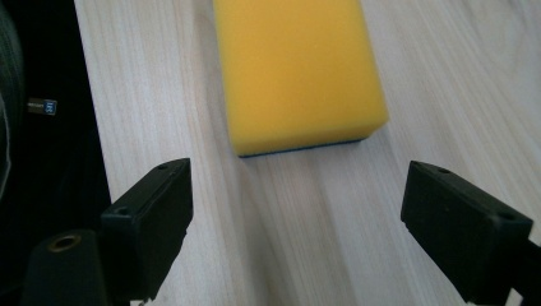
- Which one's nearer, the spot at <74, 236> or the spot at <337, 91>?
- the spot at <74, 236>
- Distance from the spot at <425, 54> to the spot at <245, 105>?
- ~118 millimetres
- In this picture, how far from the camera is the spot at <167, 217>?
- ~74 millimetres
- What's the distance to the spot at <425, 54> from the camera position?
- ~162 millimetres
- What distance separates the spot at <245, 105> from the camera?
- ~118 millimetres
- Depth difference? the spot at <405, 283> vs. the spot at <276, 116>.
- ~21 millimetres
